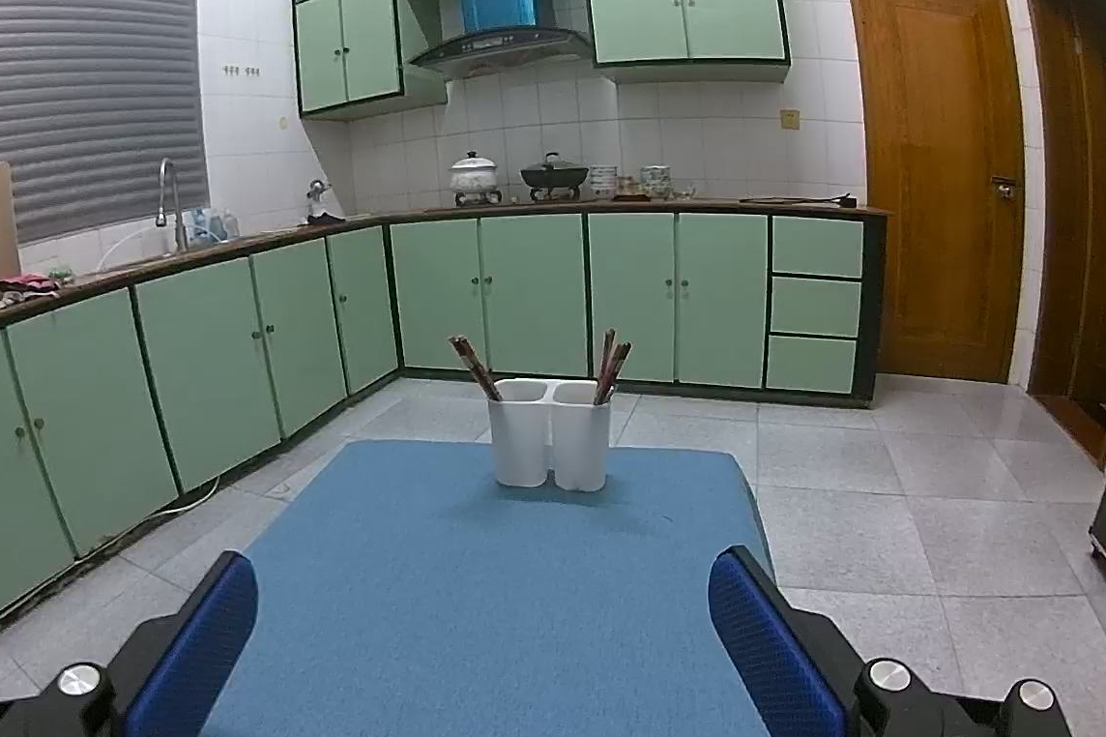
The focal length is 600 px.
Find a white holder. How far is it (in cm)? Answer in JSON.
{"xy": [517, 420], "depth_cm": 72.7}
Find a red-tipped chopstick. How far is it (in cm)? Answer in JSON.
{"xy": [484, 376], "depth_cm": 70.6}
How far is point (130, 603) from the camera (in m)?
1.283
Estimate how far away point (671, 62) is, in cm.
203.4
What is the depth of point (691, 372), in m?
2.335
